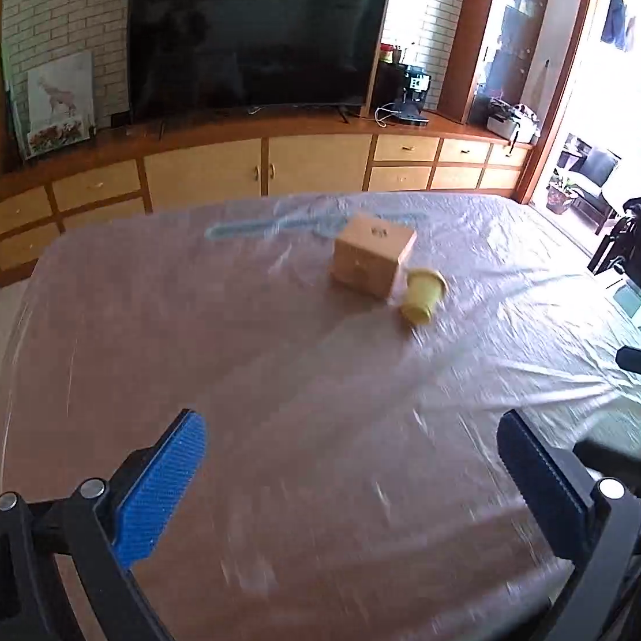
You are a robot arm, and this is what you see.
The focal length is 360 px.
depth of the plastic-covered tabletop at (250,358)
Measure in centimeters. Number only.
24.3
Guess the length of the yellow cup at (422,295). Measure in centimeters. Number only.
5.2
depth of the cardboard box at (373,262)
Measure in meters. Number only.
0.284
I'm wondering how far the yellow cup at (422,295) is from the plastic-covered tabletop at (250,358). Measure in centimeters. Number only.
14.5
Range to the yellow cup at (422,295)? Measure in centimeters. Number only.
28.6
